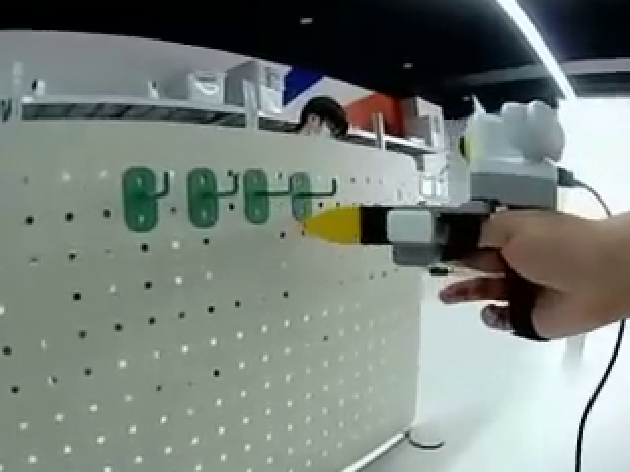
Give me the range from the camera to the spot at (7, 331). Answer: about 20.4 centimeters
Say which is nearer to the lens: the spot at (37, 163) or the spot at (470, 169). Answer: the spot at (37, 163)
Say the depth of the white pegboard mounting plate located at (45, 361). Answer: about 22.1 centimeters
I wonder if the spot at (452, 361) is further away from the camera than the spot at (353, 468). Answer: yep
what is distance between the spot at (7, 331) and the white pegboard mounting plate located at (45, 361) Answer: about 3.3 centimeters
